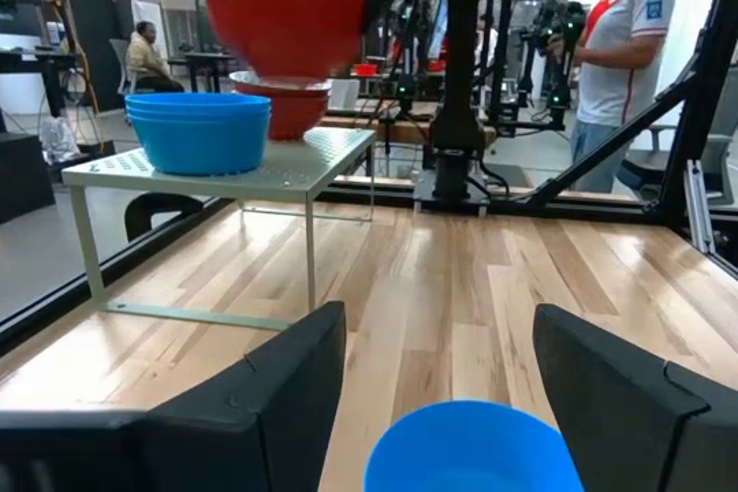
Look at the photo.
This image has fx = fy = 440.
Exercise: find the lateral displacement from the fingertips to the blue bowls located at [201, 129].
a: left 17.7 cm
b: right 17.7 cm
a
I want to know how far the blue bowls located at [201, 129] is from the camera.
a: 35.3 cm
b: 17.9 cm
a
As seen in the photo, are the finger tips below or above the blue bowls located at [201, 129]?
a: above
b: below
b
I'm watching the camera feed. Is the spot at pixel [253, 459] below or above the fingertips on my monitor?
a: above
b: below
b
